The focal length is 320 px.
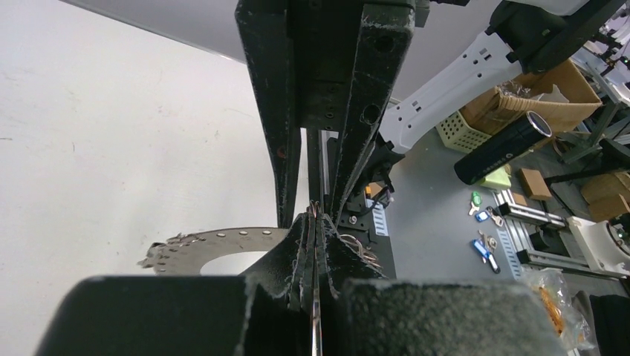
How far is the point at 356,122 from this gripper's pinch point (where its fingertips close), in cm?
5.1

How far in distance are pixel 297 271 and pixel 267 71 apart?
0.324 feet

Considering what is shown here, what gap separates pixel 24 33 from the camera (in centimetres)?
48.0

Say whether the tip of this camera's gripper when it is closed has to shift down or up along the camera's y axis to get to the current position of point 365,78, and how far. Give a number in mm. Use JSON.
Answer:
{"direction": "up", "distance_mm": 64}

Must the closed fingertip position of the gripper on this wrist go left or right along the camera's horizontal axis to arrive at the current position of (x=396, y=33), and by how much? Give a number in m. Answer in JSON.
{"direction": "right", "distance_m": 0.032}

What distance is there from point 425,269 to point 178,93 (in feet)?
1.783

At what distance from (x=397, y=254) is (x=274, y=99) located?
0.497m

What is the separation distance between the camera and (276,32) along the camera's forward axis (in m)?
0.133

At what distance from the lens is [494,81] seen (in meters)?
0.409

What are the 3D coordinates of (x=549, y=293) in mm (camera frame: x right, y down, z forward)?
(483, 237, 669)

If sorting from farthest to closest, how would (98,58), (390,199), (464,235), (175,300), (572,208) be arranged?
(572,208) → (464,235) → (390,199) → (98,58) → (175,300)

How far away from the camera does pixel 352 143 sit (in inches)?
6.33

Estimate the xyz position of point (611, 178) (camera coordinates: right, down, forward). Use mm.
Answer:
(2906, -24, 3170)

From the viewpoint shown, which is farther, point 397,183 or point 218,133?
point 397,183

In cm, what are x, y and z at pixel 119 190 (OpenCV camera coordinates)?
(-26.5, 1.4, 42.4)

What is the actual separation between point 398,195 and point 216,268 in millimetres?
399

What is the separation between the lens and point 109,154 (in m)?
0.442

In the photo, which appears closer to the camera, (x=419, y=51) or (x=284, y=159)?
(x=284, y=159)

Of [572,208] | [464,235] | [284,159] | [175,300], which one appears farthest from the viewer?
[572,208]

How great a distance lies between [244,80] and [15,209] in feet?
1.354

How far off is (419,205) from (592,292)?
61.8cm

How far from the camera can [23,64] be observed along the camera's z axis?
1.488 ft

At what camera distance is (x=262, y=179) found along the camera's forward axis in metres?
0.538

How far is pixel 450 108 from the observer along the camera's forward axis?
0.461 m

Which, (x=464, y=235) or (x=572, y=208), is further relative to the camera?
(x=572, y=208)

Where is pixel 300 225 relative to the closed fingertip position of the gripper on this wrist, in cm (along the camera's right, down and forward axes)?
(-0.6, -0.1, -2.7)

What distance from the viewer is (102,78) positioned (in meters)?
0.500
